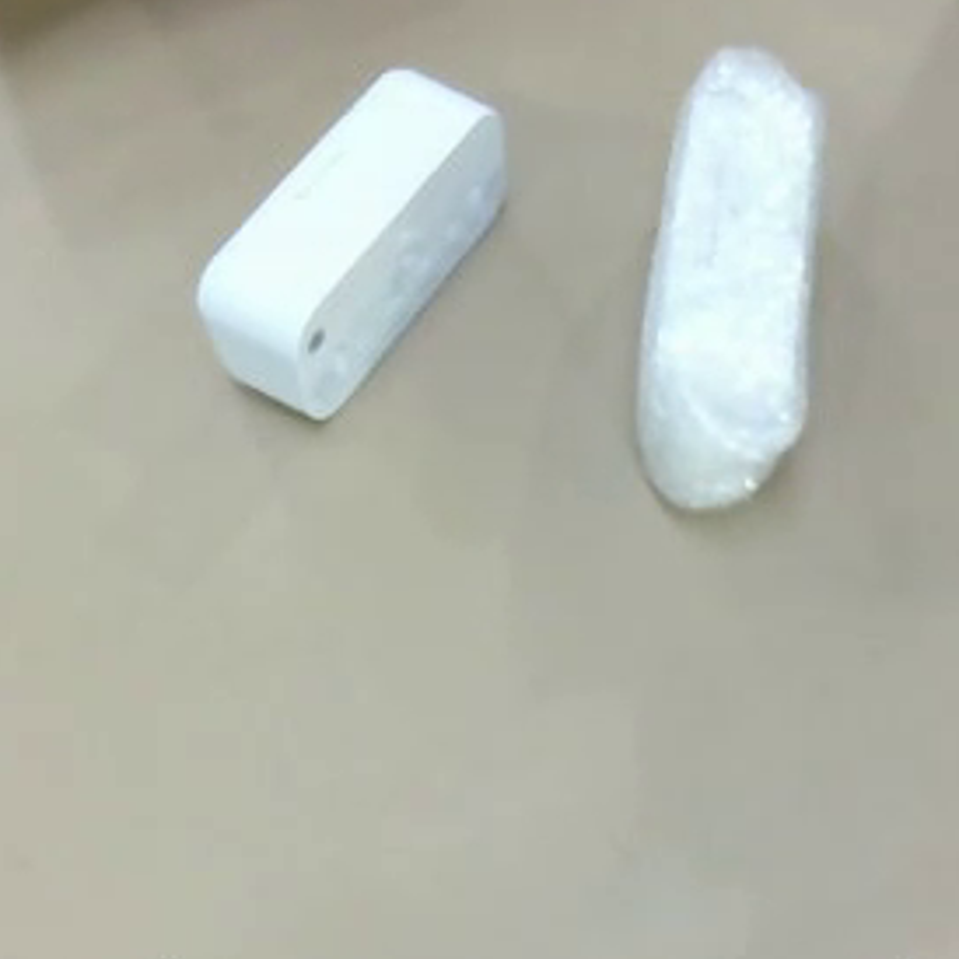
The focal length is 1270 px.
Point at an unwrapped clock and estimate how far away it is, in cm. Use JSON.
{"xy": [355, 239], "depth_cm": 43.7}
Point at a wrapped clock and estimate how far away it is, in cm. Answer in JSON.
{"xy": [729, 281], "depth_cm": 41.1}
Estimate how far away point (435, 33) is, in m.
0.567
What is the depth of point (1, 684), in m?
0.464
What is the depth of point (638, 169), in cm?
52.8
